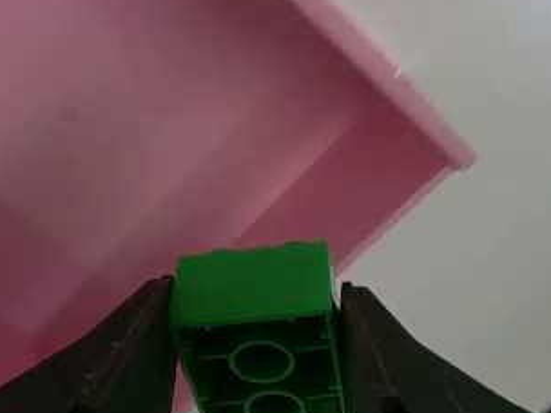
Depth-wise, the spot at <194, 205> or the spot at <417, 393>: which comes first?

spot at <417, 393>

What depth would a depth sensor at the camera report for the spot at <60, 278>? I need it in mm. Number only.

255

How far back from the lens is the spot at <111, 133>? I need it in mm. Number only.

234

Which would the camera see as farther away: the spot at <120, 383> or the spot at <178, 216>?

spot at <178, 216>

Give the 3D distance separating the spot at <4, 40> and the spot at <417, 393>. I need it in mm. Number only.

183

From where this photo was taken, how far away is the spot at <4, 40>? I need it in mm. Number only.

220

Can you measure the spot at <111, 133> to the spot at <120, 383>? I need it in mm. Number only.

151

